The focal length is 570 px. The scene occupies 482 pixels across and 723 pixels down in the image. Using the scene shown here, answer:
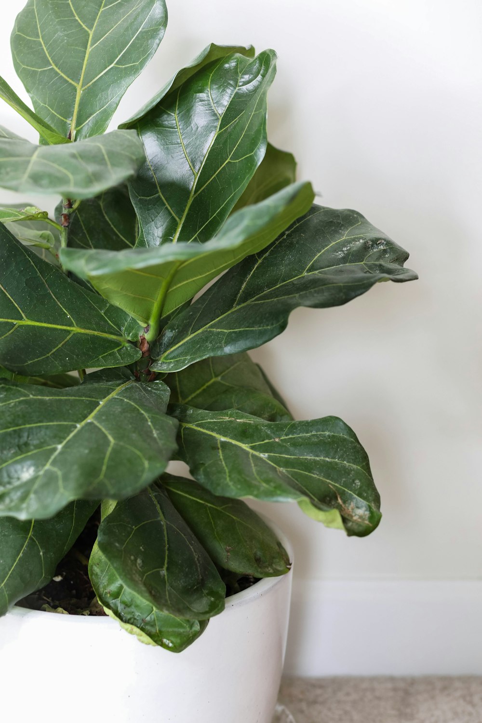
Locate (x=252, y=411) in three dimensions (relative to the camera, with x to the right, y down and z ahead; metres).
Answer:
(0.02, 0.07, 0.82)

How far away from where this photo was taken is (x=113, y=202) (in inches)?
32.6

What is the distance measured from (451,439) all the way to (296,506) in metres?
0.31

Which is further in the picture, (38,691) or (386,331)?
(386,331)

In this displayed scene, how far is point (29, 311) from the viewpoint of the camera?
64 cm

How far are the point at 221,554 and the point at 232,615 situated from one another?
0.23 feet

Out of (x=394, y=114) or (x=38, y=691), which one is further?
(x=394, y=114)

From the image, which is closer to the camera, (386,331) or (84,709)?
(84,709)

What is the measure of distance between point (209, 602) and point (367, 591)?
1.97 feet

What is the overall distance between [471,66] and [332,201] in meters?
0.30

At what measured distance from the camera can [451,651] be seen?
1102 millimetres

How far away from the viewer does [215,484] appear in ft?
1.80

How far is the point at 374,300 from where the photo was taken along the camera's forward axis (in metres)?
1.03

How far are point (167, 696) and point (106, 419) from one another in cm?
33

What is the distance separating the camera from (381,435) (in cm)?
106

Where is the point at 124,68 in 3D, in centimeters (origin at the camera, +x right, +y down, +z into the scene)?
(-14, -36, 71)

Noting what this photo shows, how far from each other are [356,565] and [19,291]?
815mm

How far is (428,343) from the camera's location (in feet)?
3.39

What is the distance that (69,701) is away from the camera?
0.62m

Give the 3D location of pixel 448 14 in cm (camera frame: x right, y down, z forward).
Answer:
(33, -55, 92)

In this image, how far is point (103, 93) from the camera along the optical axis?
2.33 feet
